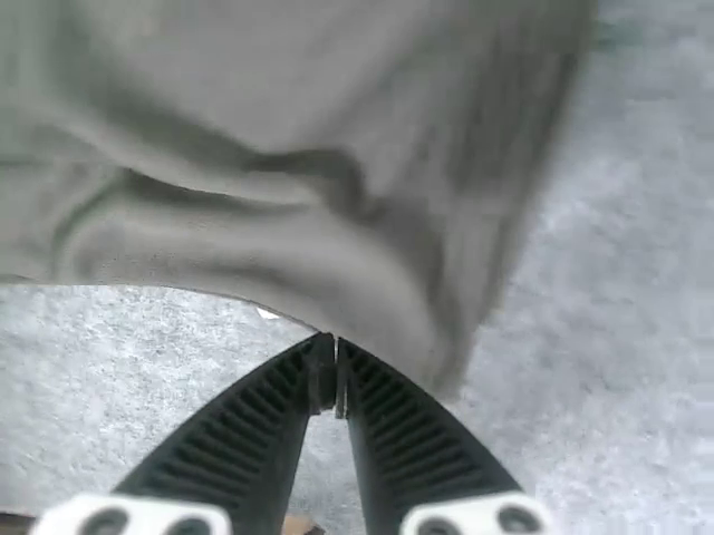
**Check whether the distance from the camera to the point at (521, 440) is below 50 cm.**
Yes.

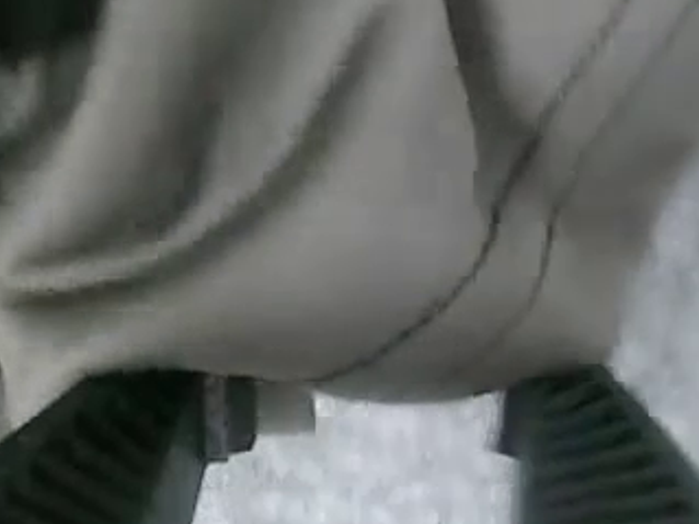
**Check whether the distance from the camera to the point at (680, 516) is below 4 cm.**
No.

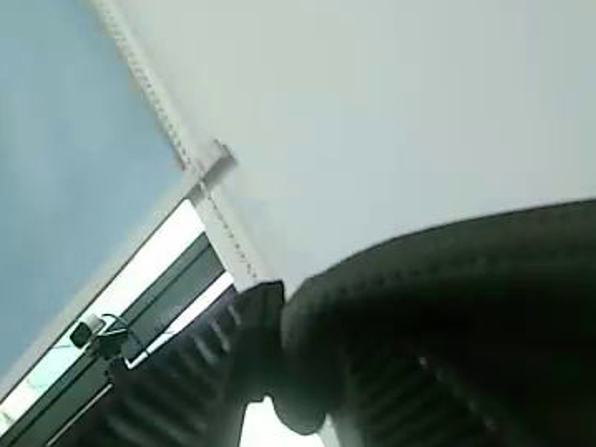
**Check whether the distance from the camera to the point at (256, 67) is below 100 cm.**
Yes.

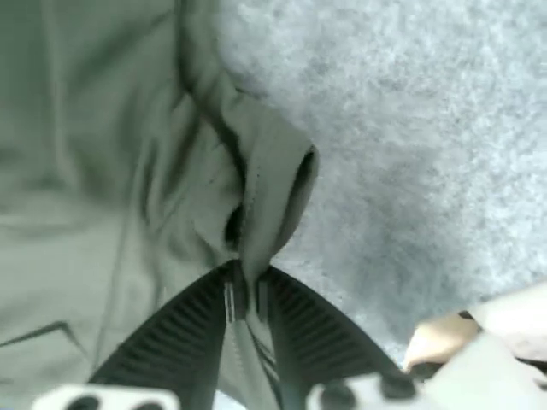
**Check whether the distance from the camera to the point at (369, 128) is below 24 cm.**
Yes.

